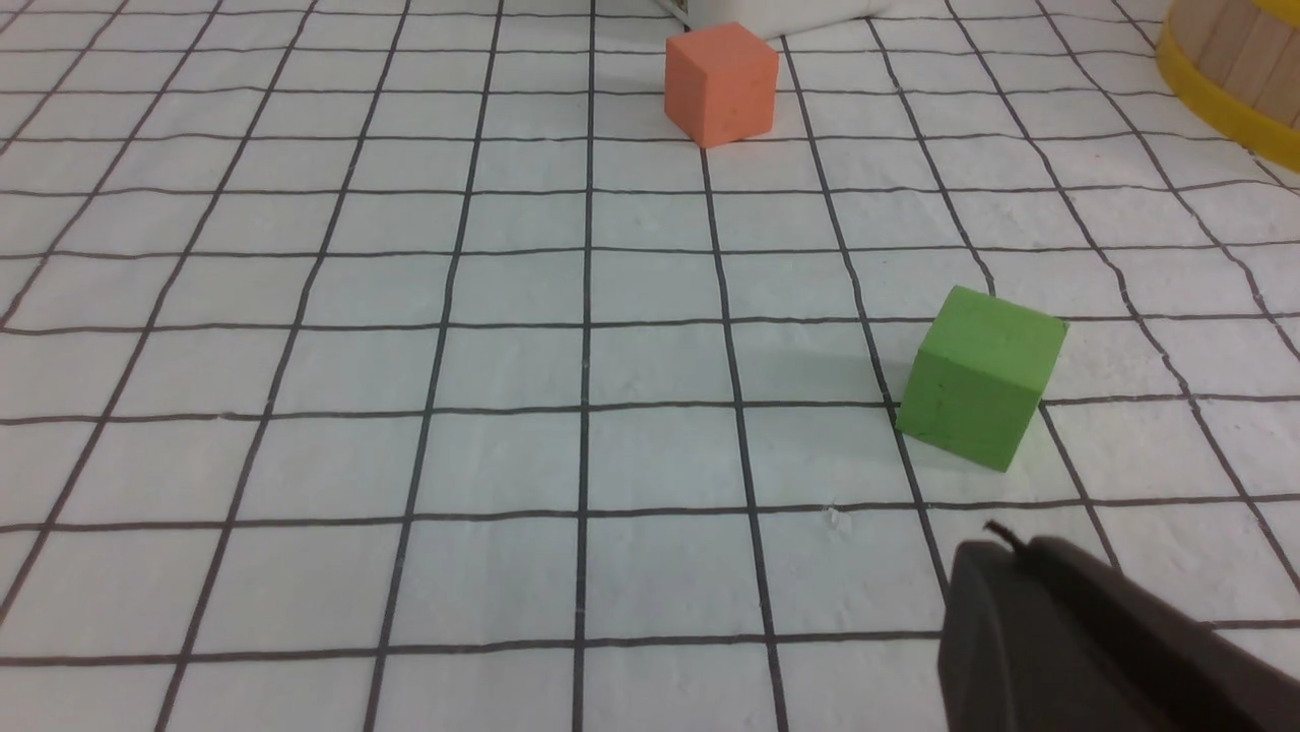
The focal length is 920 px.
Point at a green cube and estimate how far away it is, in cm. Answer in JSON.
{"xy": [990, 349], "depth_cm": 26.3}
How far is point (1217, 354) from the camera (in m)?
0.318
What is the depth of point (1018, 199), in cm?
38.0
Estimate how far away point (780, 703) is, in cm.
22.6
